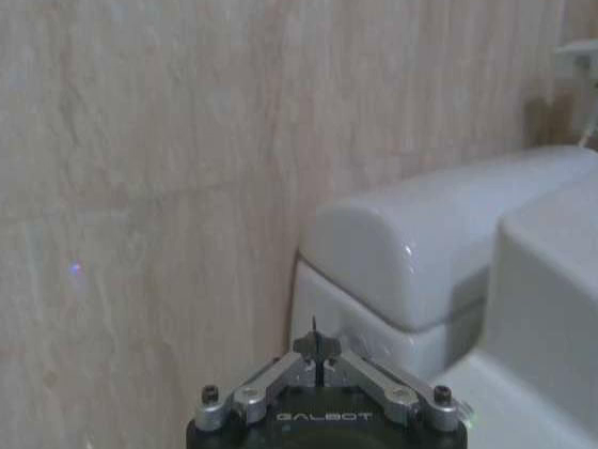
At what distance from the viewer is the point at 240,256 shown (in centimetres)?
37.4

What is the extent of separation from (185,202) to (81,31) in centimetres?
13.1

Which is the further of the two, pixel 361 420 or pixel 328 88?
pixel 328 88

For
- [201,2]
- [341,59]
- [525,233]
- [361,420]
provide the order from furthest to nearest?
[341,59] → [201,2] → [525,233] → [361,420]

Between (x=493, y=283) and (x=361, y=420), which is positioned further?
(x=493, y=283)

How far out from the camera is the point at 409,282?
10.29 inches

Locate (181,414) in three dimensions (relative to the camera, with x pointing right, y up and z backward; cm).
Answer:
(-12.4, -14.9, -35.9)

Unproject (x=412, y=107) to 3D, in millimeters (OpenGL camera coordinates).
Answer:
(162, 125, -497)

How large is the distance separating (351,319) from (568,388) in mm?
155

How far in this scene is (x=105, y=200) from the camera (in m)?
0.301

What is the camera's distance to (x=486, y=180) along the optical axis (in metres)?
0.359

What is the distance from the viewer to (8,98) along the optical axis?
0.848 feet

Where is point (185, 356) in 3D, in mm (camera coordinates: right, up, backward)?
(-117, -102, -354)

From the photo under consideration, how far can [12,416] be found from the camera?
278 millimetres

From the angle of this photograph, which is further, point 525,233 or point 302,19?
point 302,19

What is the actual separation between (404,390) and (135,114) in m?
0.281

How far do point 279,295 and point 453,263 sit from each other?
7.82 inches

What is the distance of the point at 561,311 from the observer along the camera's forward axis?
0.196m

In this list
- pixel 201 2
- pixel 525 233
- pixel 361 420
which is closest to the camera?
pixel 361 420

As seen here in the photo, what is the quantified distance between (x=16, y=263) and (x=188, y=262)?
0.438ft

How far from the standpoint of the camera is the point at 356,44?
43.0cm

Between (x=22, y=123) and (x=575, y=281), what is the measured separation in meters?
0.379

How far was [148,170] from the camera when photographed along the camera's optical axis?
31.8 centimetres
